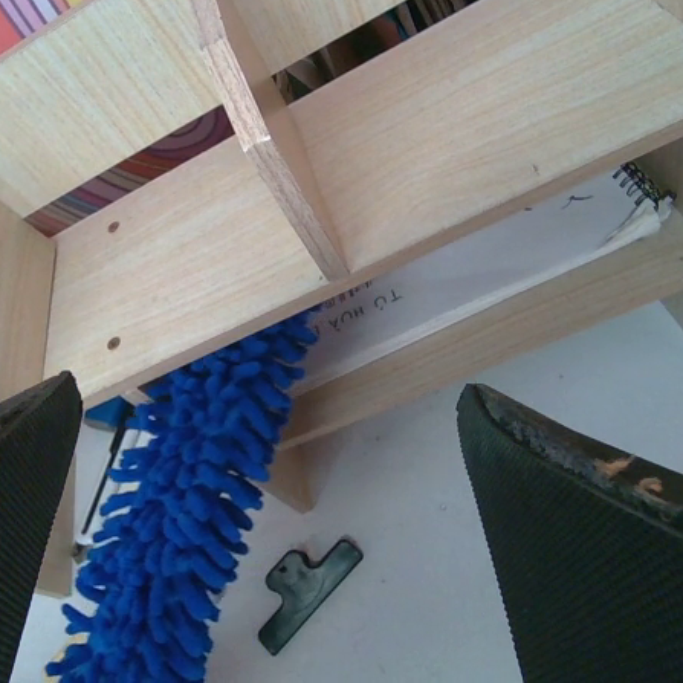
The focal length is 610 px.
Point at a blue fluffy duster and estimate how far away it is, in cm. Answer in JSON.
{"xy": [162, 556], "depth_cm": 28.7}
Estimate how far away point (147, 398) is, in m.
0.332
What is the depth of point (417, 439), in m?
0.492
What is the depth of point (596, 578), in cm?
8.7
